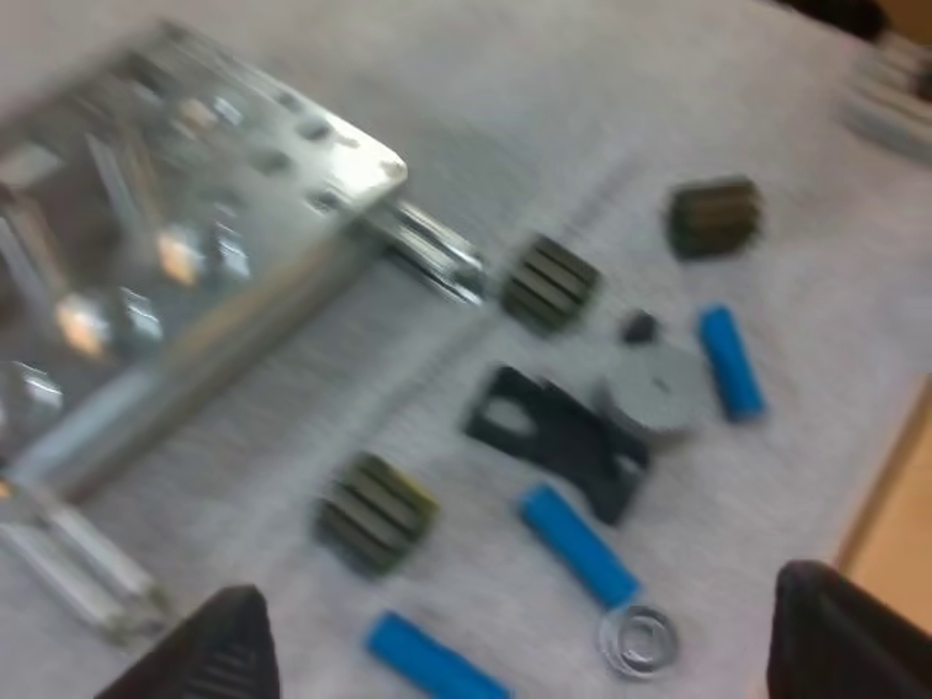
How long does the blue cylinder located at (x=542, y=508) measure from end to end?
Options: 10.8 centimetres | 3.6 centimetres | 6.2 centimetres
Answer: 6.2 centimetres
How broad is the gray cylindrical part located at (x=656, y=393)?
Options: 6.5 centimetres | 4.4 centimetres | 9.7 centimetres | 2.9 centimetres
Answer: 4.4 centimetres
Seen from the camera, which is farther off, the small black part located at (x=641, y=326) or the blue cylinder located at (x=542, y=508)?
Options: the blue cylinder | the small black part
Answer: the small black part
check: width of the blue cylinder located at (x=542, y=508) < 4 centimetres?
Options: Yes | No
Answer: Yes
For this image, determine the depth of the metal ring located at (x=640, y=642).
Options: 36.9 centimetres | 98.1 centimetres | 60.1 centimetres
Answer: 36.9 centimetres
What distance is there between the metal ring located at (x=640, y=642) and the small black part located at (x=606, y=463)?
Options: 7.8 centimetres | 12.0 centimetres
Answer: 7.8 centimetres
